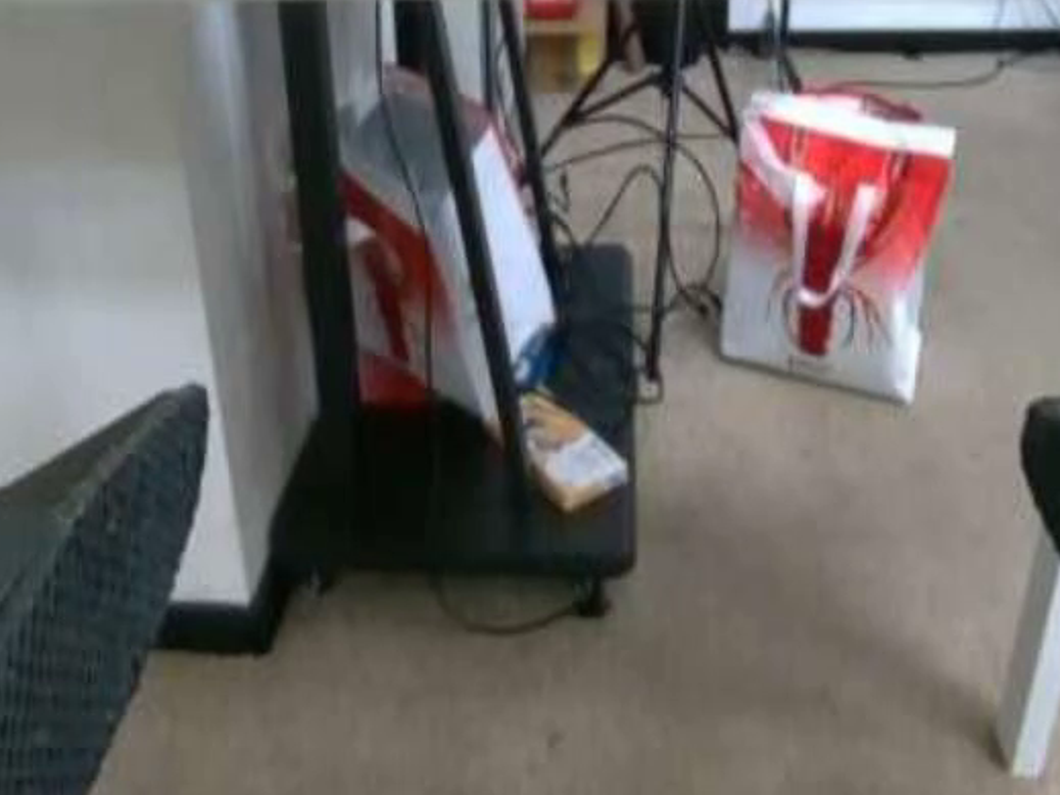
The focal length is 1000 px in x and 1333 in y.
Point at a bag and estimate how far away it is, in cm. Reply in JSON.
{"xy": [840, 184], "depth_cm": 141.5}
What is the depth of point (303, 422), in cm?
129.1
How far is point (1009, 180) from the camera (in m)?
2.14
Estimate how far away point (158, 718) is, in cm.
105.3
